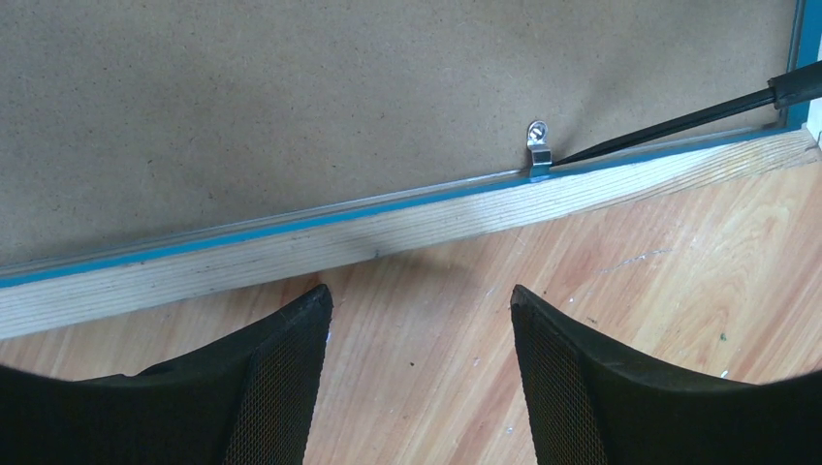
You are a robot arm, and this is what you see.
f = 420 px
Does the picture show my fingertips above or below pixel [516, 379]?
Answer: above
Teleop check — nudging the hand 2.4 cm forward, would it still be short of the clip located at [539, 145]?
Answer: yes
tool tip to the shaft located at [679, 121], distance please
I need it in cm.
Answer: 10.3 cm
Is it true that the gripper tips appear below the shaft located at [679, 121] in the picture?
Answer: yes
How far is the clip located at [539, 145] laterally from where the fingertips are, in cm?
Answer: right 4.4 cm
